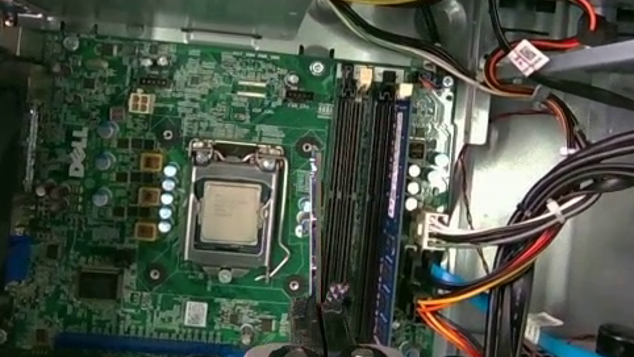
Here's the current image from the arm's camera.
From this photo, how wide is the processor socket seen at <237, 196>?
5.0cm
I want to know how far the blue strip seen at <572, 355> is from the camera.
25.0cm
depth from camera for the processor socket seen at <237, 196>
27.5cm
